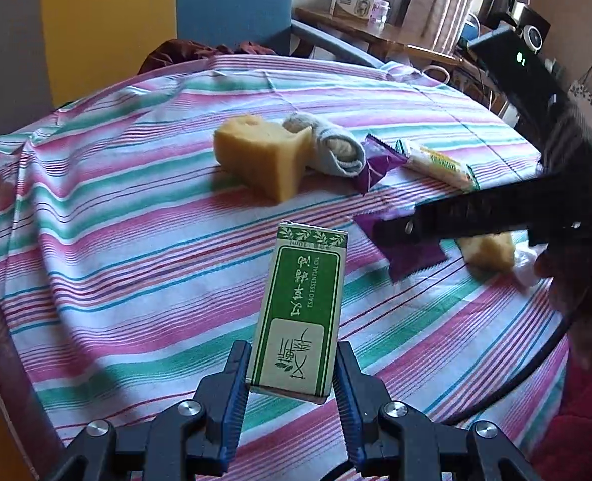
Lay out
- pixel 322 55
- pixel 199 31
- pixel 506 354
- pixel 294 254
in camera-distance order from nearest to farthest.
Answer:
pixel 294 254, pixel 506 354, pixel 199 31, pixel 322 55

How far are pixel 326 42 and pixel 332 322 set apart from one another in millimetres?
891

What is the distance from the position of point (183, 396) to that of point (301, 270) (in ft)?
0.313

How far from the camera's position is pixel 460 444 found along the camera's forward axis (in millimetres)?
57

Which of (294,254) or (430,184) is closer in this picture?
(294,254)

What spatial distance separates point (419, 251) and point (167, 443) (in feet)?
0.627

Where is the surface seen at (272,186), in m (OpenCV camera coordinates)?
(-0.019, -0.044, 0.249)

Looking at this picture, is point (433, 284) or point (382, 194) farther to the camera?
point (382, 194)

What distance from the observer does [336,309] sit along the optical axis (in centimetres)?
11.0

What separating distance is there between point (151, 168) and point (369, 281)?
0.216 metres

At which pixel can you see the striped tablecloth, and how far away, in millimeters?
(117, 218), 217 millimeters

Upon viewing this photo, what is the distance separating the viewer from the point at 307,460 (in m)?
0.132

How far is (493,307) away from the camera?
8.87 inches

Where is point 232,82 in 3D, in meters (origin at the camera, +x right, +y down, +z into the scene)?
(-0.084, -0.217, 0.375)

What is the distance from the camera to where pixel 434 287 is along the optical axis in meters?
0.228

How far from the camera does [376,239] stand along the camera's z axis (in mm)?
205

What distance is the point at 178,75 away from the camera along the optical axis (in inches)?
15.27

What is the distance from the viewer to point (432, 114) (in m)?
0.489
